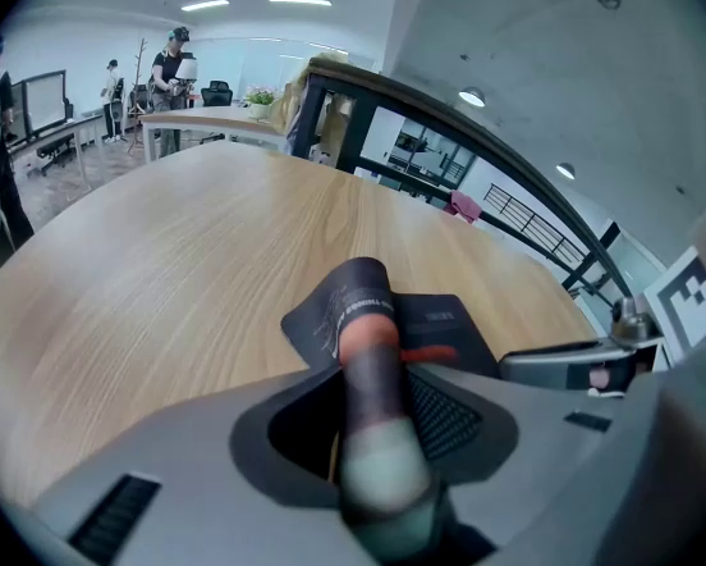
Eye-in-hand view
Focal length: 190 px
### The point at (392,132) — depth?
5001 millimeters.

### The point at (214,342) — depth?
102 millimeters.

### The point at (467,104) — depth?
347 millimeters.

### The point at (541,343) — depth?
203 millimeters.

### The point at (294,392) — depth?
76 millimeters.

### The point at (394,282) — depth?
193 millimeters.

